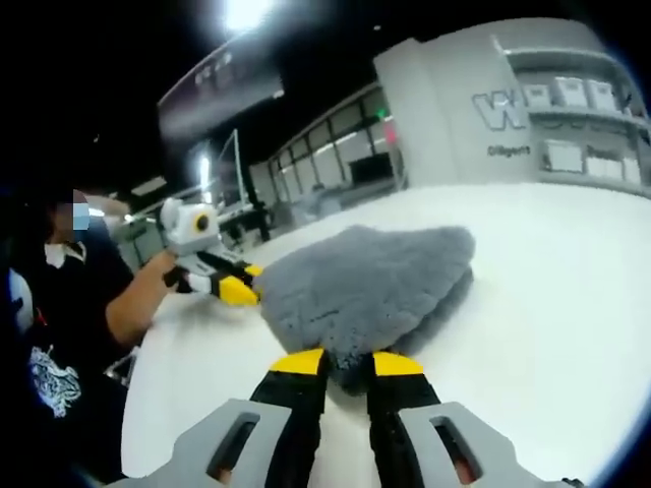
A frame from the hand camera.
Query: I need to know: is point (255,76) nearer the camera than point (406,101) is?
Result: yep
Query: I need to know: is point (456,92) nearer the camera than point (326,301) is?
Result: nope
Query: I need to know: is point (292,304) nearer the camera than point (512,171) is?
Result: yep
Query: Along the viewing direction, how far away is point (450,385) in centimeters? Leave out the unit.
Result: 10.1
